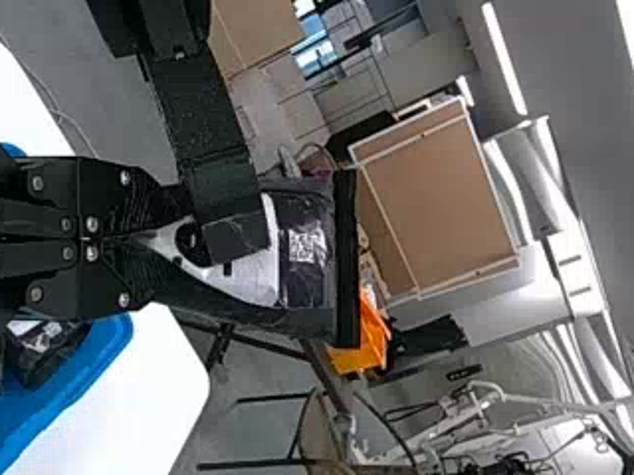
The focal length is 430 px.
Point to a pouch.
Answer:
(312,246)

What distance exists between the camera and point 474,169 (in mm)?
3482

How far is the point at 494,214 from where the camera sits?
3.564 metres

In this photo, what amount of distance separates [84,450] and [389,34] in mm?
5473

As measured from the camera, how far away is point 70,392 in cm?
37.6

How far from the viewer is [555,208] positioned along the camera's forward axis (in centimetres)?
409.1

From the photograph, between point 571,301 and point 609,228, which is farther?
point 571,301

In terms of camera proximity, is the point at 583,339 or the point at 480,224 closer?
the point at 480,224

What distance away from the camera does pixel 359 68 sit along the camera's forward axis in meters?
5.157

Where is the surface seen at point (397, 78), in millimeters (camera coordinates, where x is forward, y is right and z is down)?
(5167, 962, -1921)

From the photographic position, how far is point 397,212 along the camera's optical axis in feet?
11.887

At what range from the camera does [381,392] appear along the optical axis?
15.211 ft

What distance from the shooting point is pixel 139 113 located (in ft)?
8.171

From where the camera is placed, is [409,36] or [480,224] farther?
[409,36]

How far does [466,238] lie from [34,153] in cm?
349.6

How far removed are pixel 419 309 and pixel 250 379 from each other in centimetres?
311.1

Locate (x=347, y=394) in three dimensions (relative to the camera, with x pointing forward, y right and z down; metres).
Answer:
(1.422, 0.101, 0.521)

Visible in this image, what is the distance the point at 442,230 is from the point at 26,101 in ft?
11.151
